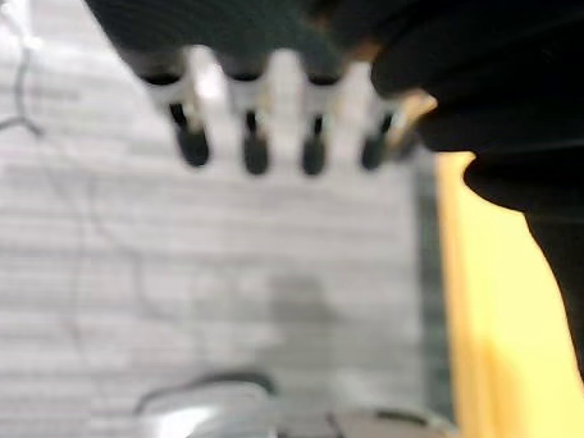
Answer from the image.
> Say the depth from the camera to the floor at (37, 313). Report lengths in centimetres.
51.4
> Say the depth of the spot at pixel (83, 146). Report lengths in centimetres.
61.0
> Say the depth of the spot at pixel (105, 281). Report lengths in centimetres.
54.9
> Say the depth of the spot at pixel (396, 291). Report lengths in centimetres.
64.2
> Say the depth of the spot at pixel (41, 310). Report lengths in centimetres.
51.7
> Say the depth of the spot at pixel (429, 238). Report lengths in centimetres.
68.7
